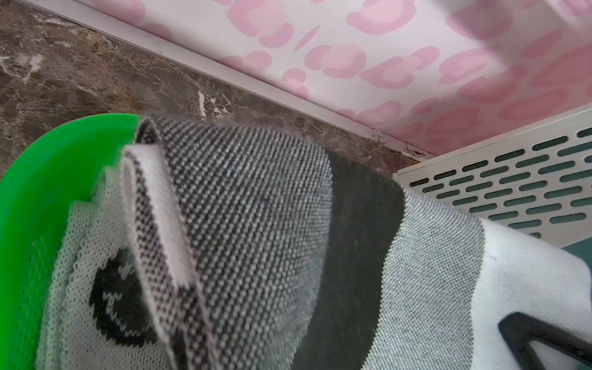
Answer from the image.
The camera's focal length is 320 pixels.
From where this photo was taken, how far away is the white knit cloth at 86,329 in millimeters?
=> 148 millimeters.
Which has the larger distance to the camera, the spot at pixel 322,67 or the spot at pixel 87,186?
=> The spot at pixel 322,67.
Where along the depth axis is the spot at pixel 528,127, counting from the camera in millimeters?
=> 396 millimeters.
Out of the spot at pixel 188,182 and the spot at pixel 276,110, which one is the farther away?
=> The spot at pixel 276,110.
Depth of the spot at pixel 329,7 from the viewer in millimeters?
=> 311 millimeters.
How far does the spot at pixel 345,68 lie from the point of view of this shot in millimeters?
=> 387 millimeters.
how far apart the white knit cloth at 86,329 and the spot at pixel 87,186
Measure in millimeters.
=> 76 millimeters.
